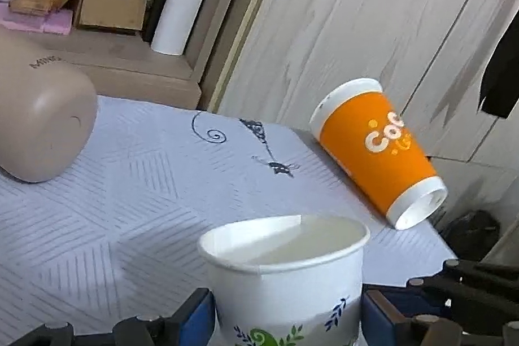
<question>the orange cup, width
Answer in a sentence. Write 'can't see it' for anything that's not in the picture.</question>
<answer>The orange cup is approximately 7.2 cm in width.</answer>
